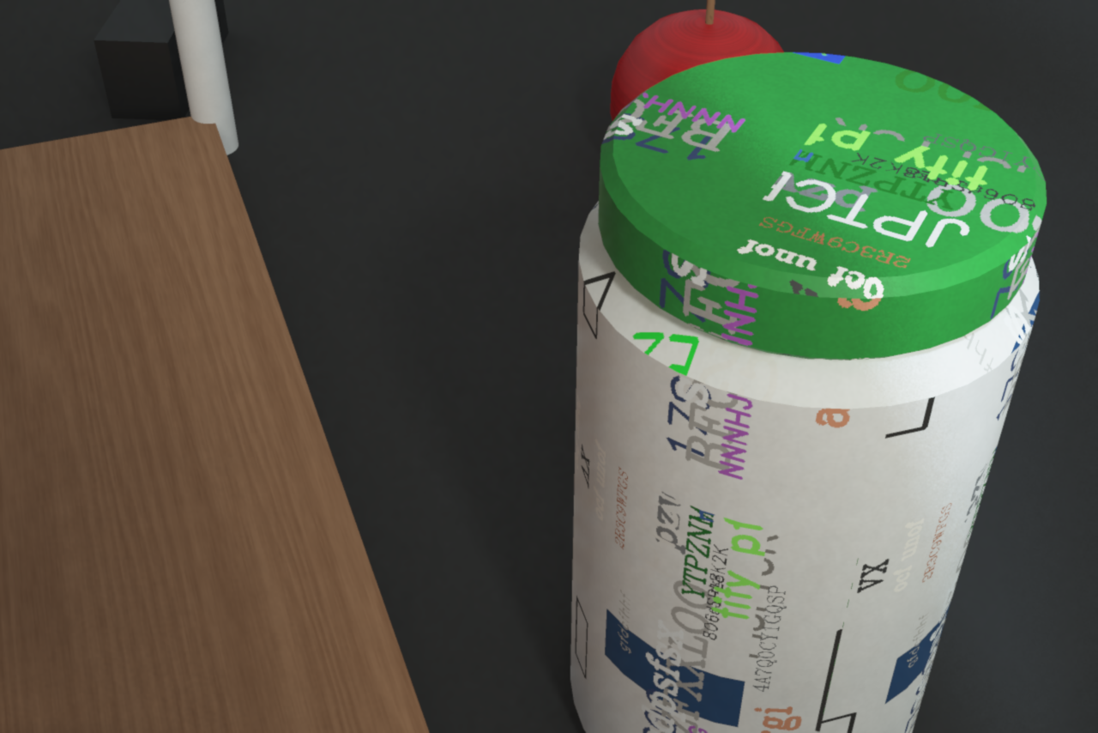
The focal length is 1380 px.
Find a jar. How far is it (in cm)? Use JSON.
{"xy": [789, 390], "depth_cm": 20.3}
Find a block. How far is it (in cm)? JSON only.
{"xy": [145, 60], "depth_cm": 47.9}
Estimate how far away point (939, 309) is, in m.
0.197
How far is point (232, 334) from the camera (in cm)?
38.3
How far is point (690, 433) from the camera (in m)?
0.214
